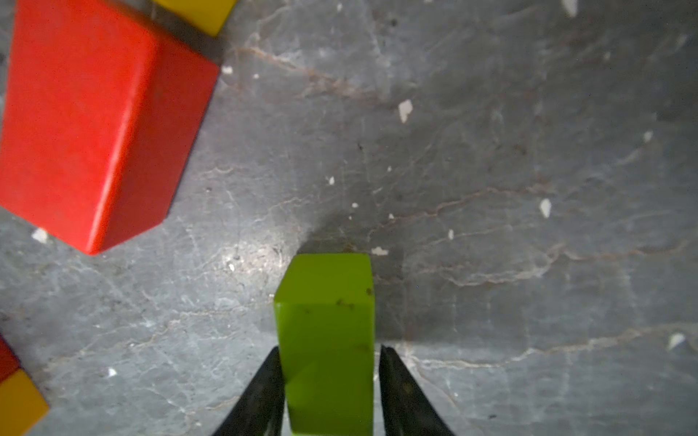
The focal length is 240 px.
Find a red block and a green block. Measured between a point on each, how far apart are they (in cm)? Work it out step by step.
Red block: pixel (110, 88), depth ≈ 5.6 cm
Green block: pixel (323, 300), depth ≈ 7.2 cm
Difference in the image plane ≈ 6.9 cm
Depth difference = 7.2 - 5.6 = 1.6 cm
Total distance = sqrt(difference in the image plane^2 + depth difference^2) = sqrt(6.9^2 + 1.6^2) = 7.1 cm
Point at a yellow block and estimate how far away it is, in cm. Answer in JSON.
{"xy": [214, 15], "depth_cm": 7.1}
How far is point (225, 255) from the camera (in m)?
0.101
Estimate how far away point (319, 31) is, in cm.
7.5
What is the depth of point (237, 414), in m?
0.062
